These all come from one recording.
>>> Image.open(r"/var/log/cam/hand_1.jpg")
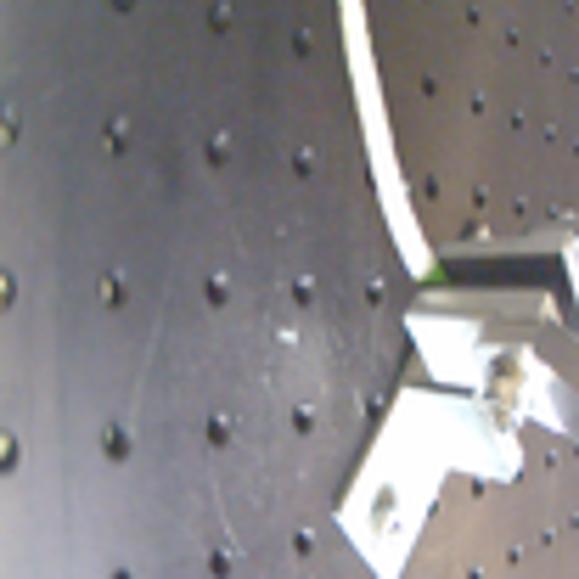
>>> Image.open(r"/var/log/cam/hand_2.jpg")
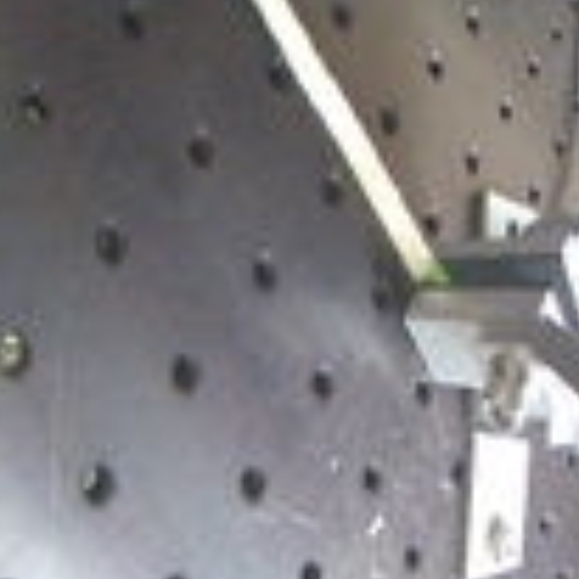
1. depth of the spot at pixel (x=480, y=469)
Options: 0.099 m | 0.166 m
0.166 m
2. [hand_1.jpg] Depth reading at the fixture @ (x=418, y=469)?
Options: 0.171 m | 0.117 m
0.171 m
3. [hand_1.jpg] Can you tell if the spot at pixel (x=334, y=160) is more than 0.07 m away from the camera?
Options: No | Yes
Yes
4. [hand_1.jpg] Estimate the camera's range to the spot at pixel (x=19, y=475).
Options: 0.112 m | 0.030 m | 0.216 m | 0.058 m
0.112 m
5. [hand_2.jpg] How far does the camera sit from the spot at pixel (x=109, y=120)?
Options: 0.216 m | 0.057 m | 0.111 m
0.111 m
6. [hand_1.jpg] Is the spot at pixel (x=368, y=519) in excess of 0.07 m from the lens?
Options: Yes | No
Yes
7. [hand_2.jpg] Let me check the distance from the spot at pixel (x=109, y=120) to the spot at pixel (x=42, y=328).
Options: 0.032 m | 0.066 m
0.032 m
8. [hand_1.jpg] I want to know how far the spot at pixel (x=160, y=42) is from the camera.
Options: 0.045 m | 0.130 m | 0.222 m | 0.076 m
0.130 m
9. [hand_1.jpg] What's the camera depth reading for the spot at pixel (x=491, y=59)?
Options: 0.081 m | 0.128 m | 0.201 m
0.201 m
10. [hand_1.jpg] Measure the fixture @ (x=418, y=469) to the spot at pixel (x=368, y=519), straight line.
0.021 m
